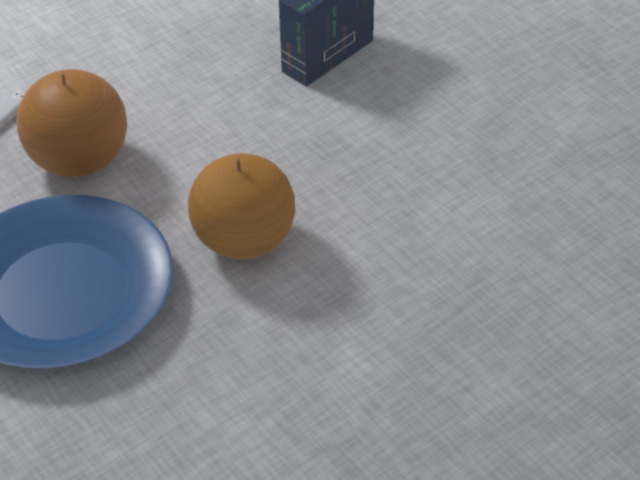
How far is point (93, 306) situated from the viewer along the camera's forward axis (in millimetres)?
912

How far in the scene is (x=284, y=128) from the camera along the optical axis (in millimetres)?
1040

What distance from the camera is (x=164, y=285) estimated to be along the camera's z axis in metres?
0.907

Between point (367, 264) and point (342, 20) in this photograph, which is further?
point (342, 20)

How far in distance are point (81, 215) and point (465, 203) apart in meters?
0.283

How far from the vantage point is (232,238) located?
2.963 ft

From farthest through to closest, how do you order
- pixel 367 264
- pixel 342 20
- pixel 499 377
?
1. pixel 342 20
2. pixel 367 264
3. pixel 499 377

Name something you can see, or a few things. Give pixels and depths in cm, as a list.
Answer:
- plate [77,279]: 92.9 cm

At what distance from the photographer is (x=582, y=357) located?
0.881m

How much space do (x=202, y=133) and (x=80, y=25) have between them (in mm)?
179

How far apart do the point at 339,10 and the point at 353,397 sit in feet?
1.127

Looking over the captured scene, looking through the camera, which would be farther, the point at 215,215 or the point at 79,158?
the point at 79,158

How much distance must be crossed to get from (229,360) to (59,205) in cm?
18.5

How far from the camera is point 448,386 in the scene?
2.843 feet

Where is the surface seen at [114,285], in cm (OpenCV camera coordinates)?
(-14.4, 3.2, 92.5)

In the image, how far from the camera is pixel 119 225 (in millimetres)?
952

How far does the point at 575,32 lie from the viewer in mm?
1118

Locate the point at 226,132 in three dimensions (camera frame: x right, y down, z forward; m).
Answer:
(-0.074, -0.085, 1.038)
